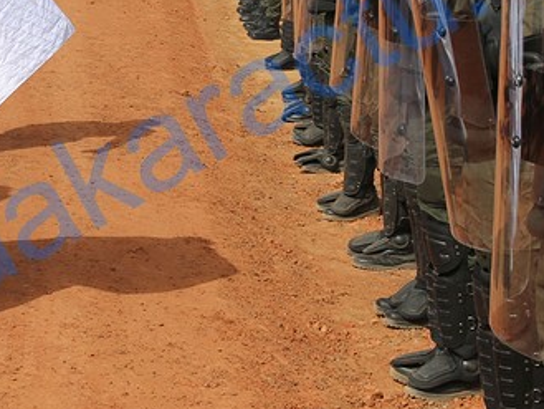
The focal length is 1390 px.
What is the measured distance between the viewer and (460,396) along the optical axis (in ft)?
18.9

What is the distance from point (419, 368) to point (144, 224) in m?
2.23

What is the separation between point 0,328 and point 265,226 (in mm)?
2582

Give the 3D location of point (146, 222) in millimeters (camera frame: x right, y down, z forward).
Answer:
(-692, 100, 7649)

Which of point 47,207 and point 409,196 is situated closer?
point 409,196

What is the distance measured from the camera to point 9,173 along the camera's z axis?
8411mm

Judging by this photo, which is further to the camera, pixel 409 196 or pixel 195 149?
pixel 195 149

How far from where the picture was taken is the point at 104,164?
8.78m

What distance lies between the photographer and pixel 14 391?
5.22 meters

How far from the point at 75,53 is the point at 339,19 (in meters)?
5.71

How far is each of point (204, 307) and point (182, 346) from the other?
55cm

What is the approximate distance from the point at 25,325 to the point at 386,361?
5.16ft

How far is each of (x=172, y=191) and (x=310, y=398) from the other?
2.94 m

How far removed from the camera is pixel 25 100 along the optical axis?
1059cm

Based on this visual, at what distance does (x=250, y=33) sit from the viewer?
1509 cm

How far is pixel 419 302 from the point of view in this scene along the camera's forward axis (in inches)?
258

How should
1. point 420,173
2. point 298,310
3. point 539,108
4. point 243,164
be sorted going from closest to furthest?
point 539,108 < point 420,173 < point 298,310 < point 243,164

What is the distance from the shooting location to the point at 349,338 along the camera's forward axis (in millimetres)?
6429

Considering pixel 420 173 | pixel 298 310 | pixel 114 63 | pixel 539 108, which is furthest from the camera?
pixel 114 63

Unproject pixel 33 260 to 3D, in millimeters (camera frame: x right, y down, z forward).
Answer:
(-1159, 274, 6744)

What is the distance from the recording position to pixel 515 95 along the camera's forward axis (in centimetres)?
382

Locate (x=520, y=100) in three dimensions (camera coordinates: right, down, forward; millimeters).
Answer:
(666, -282, 3805)
